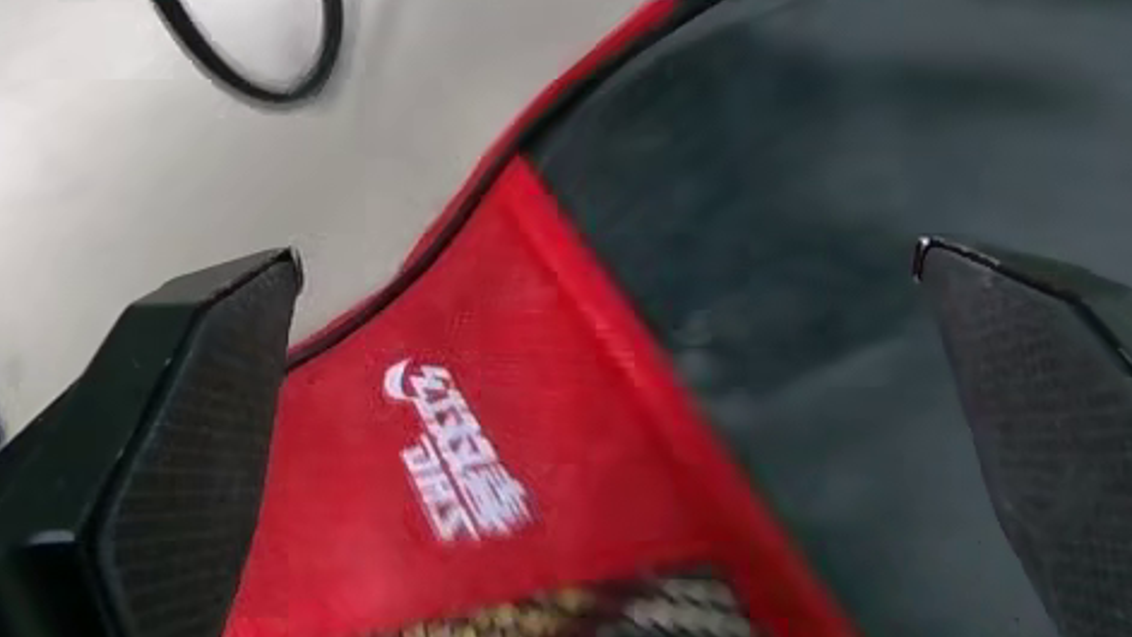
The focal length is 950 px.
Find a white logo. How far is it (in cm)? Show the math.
Pixel: (460, 448)
Edges: (399, 362), (493, 536)
Size in the image = sqrt((493 - 399)**2 + (536 - 362)**2) = 198 px
Real size ~ 3.8 cm
Distance from the camera = focal length * real size / size in the image = 950 * 3.8 / 198 = 18.2 cm
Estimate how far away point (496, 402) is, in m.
0.181
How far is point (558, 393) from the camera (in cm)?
18.0
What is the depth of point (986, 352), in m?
0.092
